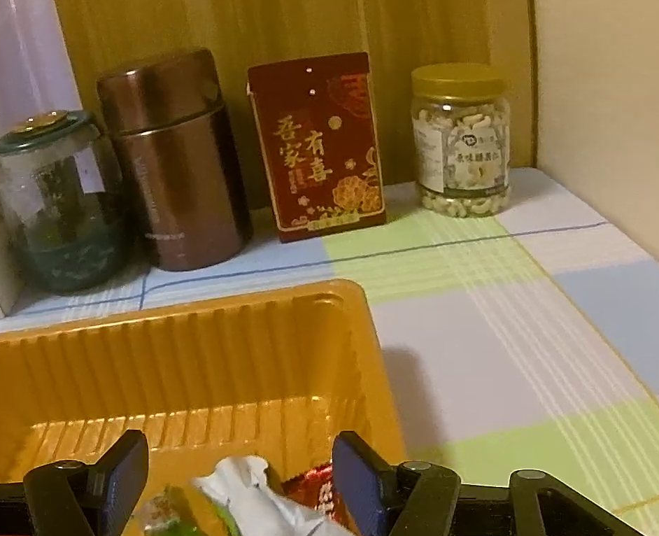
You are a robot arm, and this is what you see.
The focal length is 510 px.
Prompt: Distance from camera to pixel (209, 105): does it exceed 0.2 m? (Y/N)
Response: Y

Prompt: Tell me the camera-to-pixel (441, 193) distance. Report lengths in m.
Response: 0.51

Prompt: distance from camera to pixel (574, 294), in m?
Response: 0.39

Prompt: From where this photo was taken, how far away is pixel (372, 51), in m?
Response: 0.52

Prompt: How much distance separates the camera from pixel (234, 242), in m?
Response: 0.49

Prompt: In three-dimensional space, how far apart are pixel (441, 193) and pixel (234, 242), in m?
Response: 0.21

